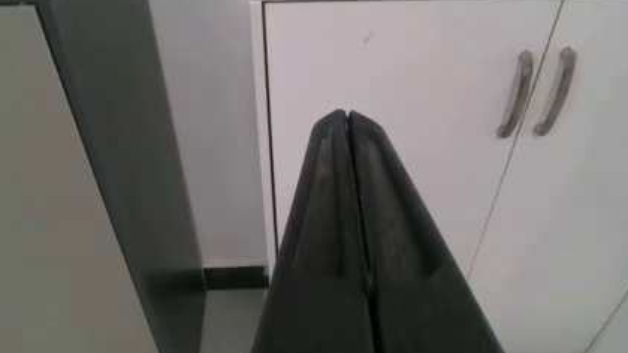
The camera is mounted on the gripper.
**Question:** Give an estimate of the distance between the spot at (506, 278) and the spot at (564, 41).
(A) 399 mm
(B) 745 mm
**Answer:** A

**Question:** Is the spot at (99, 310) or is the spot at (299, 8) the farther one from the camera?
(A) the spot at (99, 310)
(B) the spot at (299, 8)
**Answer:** A

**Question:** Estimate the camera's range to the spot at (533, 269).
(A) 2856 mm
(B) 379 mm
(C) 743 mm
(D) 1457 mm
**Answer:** C

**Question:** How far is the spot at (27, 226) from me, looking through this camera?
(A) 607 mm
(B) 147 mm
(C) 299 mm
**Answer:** A

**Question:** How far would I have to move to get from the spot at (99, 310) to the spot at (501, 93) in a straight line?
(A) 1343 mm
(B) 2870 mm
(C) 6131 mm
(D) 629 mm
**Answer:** D

